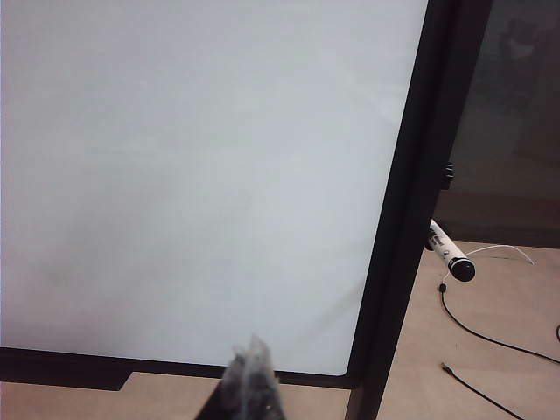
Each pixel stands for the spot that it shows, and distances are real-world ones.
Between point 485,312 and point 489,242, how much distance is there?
2.177 ft

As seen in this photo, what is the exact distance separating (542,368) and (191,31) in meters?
1.568

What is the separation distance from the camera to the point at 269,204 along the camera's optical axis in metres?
0.324

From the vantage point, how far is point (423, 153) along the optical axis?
0.947 feet

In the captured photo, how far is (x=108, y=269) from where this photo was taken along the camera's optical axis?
14.03 inches

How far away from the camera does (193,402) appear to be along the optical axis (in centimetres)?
111.0

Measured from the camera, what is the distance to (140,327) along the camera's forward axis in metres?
0.383

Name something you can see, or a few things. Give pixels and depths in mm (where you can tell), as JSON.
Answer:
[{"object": "pen", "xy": [450, 253], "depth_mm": 286}, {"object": "thin cable", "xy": [490, 338]}]

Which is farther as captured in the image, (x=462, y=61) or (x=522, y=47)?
(x=522, y=47)

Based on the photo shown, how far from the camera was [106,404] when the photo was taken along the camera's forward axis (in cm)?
107.7

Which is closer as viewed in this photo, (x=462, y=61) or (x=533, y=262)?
(x=462, y=61)

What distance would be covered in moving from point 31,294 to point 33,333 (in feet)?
0.163

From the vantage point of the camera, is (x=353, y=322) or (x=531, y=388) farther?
(x=531, y=388)

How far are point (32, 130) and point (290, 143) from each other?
196 mm

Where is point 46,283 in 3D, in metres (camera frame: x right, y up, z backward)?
(-0.218, -0.069, -0.365)

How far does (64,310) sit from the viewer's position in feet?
1.240

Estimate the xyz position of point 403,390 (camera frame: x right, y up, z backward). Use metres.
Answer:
(0.358, -0.548, -1.205)

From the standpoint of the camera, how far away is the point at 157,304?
1.216 feet
